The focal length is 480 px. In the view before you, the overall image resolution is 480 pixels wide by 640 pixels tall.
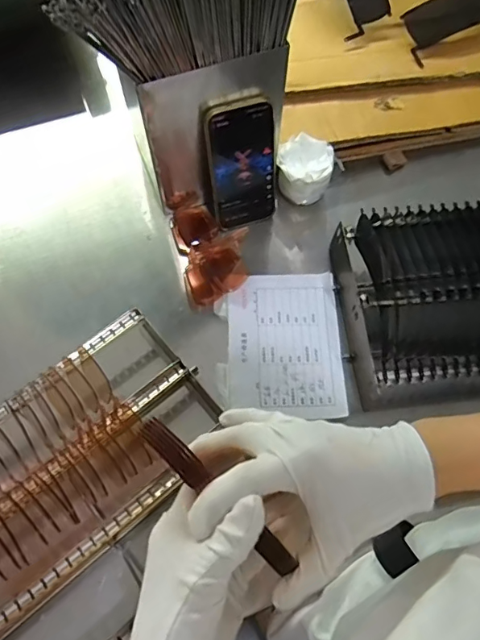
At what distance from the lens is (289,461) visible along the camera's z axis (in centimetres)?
29.8

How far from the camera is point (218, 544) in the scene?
0.28 metres

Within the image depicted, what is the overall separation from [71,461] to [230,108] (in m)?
0.39

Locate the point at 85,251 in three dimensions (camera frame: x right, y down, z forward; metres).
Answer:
(-0.192, -0.085, 0.604)

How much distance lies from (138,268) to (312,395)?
0.843 ft

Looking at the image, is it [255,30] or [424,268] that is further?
[424,268]

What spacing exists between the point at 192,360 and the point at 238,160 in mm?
231

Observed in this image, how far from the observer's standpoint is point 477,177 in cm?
65.9

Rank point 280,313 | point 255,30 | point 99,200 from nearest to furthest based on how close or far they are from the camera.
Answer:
point 255,30 < point 280,313 < point 99,200

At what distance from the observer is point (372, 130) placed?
0.64 m

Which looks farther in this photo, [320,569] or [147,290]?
[147,290]

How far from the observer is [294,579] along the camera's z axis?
0.958ft

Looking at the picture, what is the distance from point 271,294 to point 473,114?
41.5 cm

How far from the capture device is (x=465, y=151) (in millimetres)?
675

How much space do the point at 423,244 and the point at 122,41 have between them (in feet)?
1.35

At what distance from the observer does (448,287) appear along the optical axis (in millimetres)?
591

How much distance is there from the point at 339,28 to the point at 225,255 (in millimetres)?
383

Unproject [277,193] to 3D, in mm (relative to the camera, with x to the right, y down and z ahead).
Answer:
(49, -166, 639)

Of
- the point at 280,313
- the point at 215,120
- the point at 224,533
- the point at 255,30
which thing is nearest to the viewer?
the point at 224,533

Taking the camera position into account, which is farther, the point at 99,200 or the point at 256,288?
the point at 99,200

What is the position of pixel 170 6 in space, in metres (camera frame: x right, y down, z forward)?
(-0.054, -0.241, 0.373)

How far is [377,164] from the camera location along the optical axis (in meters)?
0.67

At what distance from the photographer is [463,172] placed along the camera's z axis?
65.6cm
